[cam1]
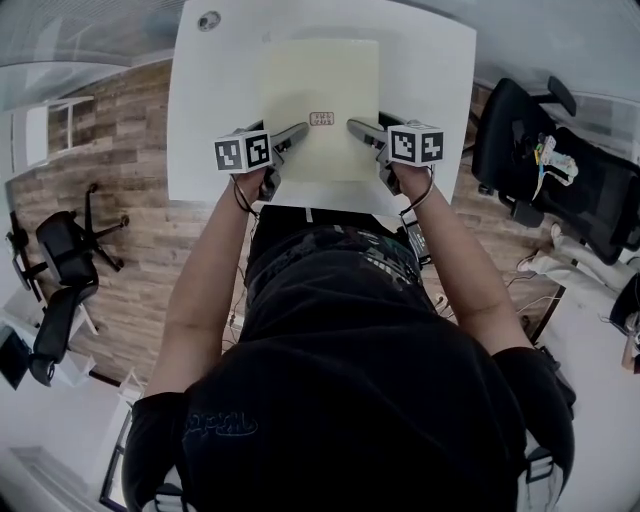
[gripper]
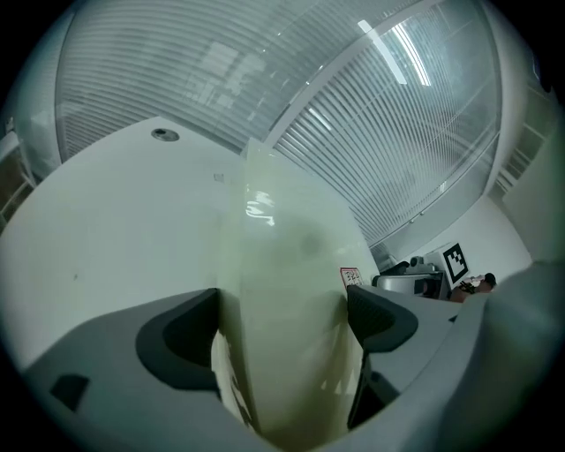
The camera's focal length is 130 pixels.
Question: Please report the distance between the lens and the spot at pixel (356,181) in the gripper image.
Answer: It's roughly 20.4 inches from the lens.

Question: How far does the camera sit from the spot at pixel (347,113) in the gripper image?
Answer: 12.6 inches, roughly.

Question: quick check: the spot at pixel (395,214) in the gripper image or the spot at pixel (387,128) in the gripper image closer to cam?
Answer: The nearer one is the spot at pixel (387,128) in the gripper image.

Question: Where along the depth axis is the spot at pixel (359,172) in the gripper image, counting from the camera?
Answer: Roughly 19.1 inches.

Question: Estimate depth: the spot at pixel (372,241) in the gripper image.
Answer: Around 36.1 inches.

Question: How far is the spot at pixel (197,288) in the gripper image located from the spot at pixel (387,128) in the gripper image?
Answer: I get 26.1 inches.

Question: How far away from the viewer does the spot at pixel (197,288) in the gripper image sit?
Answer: Looks like 4.7 inches.

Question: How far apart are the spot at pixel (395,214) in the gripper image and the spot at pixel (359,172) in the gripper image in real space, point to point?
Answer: approx 18.9 inches

